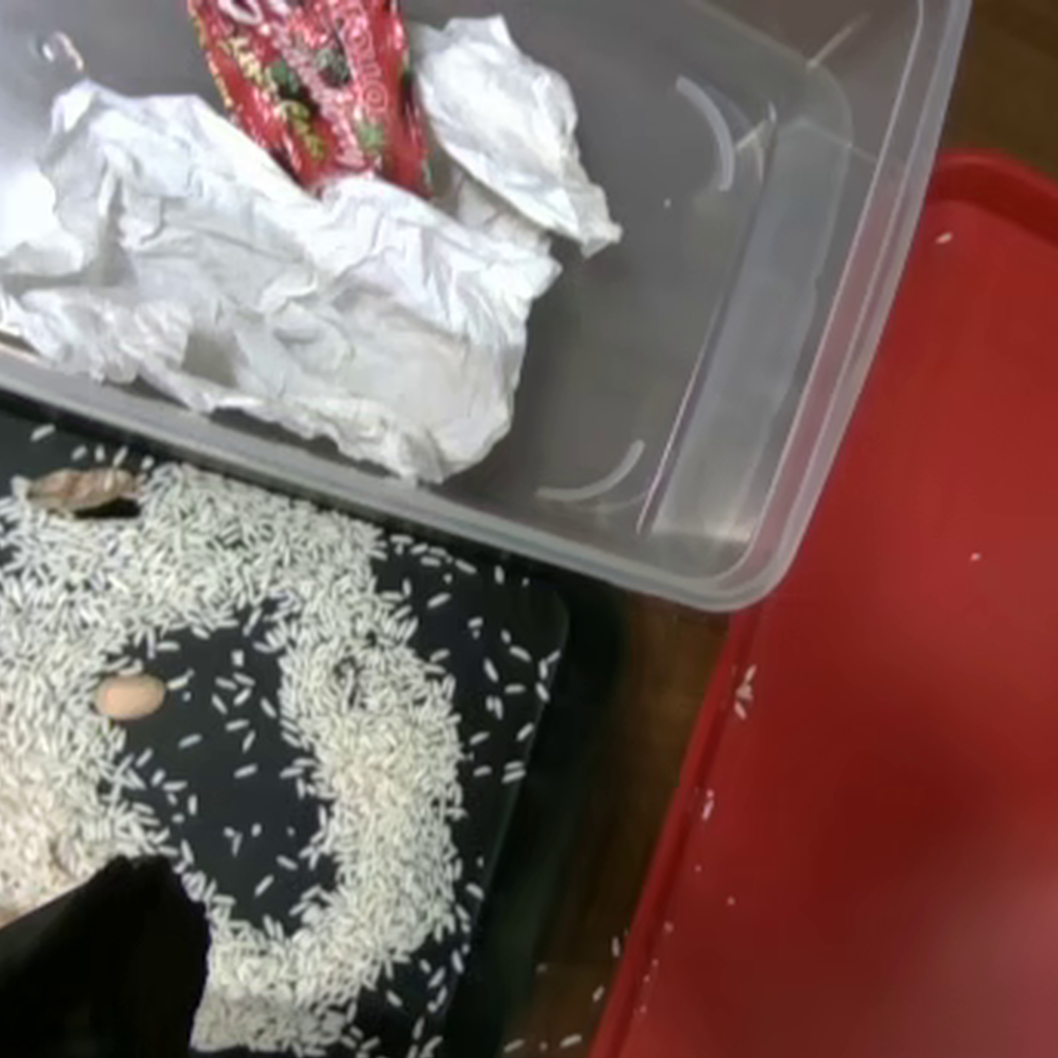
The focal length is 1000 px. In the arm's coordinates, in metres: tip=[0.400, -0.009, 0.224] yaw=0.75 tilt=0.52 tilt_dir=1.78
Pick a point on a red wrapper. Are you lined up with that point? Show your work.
Red wrapper: pixel (306, 56)
Spot straight below the gripper: (469, 649)
Offset right in the picture ≈ -0.049 m
Offset up in the picture ≈ 0.166 m
Picture right, in the arm's axes = (cos(yaw), sin(yaw)) = (cos(0.75), sin(0.75)) = (0.732, 0.682)
Picture up, in the arm's axes = (-sin(yaw), cos(yaw)) = (-0.682, 0.732)
Move = offset right × picture right + offset up × picture up = -0.049 × (0.732, 0.682) + 0.166 × (-0.682, 0.732) = (-0.149, 0.088) m
Target = tip + move = (0.400, -0.009) + (-0.149, 0.088) = (0.251, 0.079) m
Distance to move = √((-0.149)² + 0.088²) = 0.173 m
Lined up (within 0.02 m)? 0.173 ≥ 0.02, so no
